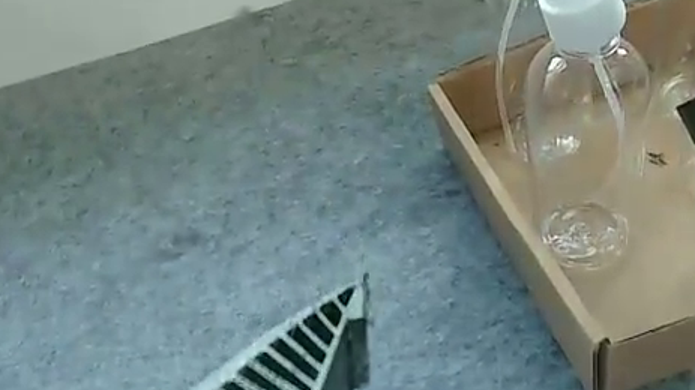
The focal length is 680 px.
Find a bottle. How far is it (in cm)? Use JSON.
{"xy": [589, 80], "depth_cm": 20.8}
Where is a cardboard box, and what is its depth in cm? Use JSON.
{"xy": [616, 323], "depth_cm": 25.2}
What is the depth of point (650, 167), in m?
0.30
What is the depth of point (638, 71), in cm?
21.4
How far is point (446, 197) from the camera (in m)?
0.31
